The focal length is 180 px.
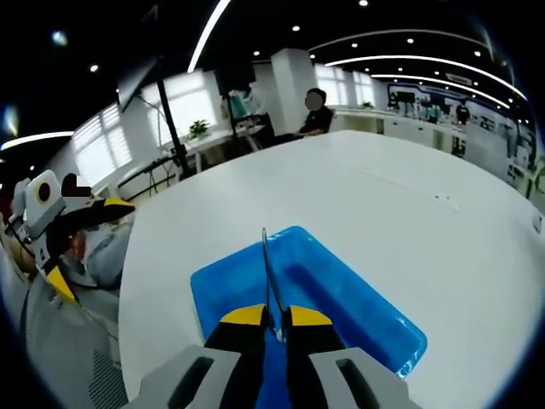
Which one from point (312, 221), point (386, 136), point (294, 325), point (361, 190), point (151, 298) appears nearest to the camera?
point (294, 325)

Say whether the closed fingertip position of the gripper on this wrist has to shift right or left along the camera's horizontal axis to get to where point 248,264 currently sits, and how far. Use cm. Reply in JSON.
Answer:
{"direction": "left", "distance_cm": 3.1}

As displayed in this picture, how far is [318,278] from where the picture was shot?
0.560 ft

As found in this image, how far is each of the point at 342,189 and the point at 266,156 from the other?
394mm

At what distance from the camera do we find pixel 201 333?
0.491 feet

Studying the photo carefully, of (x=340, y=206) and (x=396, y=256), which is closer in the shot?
(x=396, y=256)

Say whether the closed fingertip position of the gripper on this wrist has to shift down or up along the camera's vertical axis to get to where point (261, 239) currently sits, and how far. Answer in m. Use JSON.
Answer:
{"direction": "up", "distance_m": 0.032}

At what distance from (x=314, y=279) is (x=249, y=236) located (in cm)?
13.1

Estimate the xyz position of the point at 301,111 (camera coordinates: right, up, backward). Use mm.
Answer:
(581, 2340, -3365)

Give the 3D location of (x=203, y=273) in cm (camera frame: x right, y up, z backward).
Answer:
(-6.7, -5.1, -15.4)

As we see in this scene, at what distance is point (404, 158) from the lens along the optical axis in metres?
0.457

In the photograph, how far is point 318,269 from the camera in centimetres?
16.6

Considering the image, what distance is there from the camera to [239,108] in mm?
1451

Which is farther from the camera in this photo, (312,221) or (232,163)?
(232,163)

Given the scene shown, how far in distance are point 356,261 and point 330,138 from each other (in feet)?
2.474

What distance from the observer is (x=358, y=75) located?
4.046 meters

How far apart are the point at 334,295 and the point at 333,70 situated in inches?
234.50

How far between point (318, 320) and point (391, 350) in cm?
8.5

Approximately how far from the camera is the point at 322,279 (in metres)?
0.165

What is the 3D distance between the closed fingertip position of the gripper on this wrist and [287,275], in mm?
70

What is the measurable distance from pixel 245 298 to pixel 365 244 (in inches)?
6.53

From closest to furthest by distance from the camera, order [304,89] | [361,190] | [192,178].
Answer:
[361,190]
[192,178]
[304,89]

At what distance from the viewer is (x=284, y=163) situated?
0.543m

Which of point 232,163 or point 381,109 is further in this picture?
point 381,109

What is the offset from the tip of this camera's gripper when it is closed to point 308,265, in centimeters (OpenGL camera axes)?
(3.1, 1.3, -5.7)

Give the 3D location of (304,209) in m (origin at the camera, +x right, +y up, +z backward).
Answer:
(0.051, 0.017, -0.310)

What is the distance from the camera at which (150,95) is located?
238.4 centimetres
